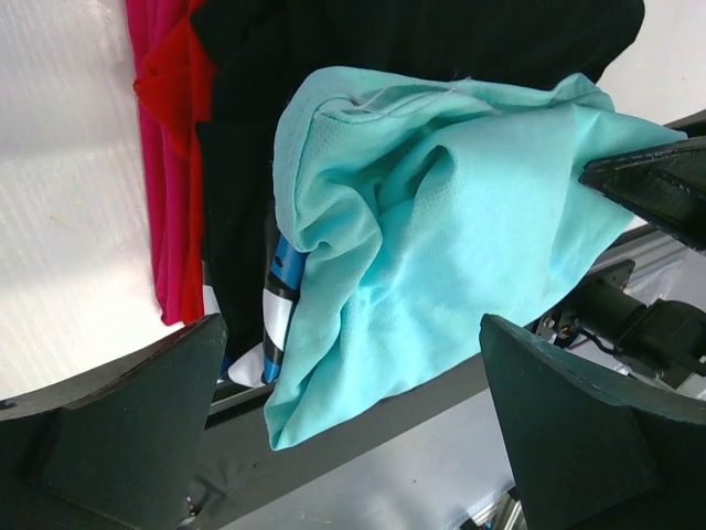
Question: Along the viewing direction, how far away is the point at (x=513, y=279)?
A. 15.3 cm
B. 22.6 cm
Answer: B

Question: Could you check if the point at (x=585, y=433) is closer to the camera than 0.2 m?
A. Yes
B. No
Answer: A

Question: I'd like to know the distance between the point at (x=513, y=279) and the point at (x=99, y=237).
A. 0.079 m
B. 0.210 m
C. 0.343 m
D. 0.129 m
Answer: B

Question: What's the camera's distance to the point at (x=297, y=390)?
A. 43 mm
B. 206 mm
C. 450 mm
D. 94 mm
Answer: B

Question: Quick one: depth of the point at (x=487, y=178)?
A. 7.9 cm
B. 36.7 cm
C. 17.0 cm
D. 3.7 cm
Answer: C

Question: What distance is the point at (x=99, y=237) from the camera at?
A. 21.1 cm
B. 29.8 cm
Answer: A

